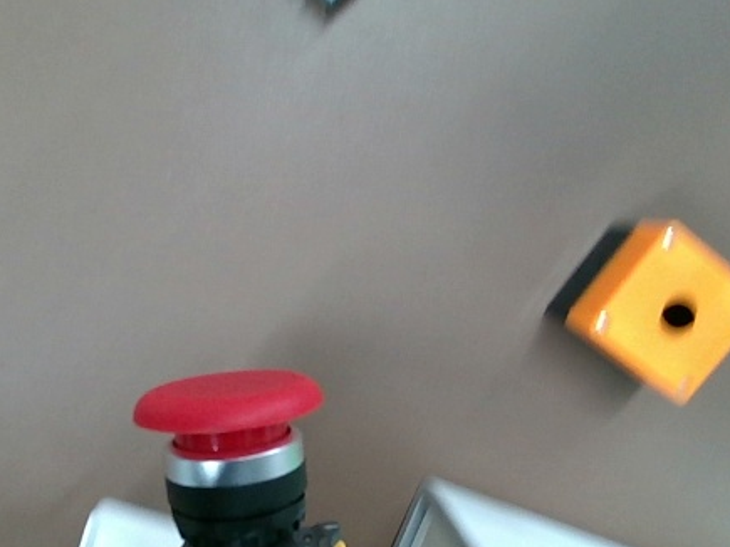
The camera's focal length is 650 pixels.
The span of the small orange box from edge to edge is 85 mm.
